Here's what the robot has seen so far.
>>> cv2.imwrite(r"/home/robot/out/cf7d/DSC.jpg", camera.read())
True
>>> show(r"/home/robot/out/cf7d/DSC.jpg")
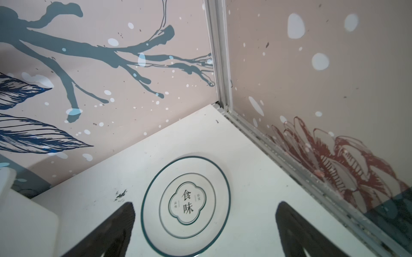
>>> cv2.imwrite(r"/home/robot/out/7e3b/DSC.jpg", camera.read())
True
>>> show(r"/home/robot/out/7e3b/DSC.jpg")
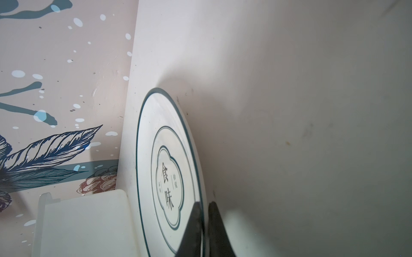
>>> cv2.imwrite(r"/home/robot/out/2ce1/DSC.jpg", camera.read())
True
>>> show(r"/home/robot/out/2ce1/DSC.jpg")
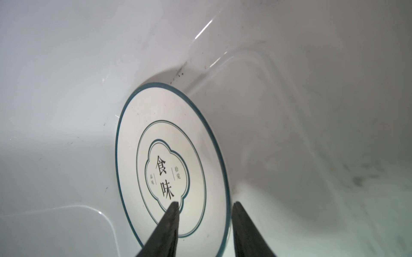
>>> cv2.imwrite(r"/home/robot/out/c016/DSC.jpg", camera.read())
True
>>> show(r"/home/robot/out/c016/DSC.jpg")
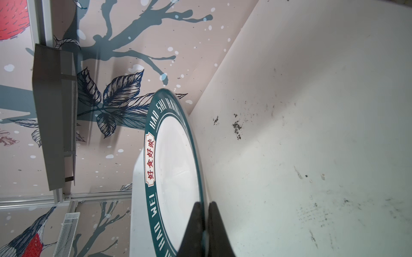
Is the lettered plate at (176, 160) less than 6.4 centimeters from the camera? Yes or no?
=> No
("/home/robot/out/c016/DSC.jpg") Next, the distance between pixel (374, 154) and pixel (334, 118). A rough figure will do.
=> Roughly 6 centimeters
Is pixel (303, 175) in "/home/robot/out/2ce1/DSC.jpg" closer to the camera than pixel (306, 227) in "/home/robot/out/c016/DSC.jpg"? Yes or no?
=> Yes
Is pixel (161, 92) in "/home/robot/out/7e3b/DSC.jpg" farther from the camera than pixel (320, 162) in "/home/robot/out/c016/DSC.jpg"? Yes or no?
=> No
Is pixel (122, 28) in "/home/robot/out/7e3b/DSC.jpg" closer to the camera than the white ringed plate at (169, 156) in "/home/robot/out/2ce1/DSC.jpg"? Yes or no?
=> No
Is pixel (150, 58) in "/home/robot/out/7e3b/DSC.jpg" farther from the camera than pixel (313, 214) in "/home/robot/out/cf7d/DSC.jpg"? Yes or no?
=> No
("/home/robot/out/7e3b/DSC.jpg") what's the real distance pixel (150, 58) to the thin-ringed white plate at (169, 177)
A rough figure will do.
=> Roughly 15 centimeters
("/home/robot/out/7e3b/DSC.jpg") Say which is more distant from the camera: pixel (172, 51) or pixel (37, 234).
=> Pixel (37, 234)
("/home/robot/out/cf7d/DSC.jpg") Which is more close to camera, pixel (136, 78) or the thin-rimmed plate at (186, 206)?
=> The thin-rimmed plate at (186, 206)
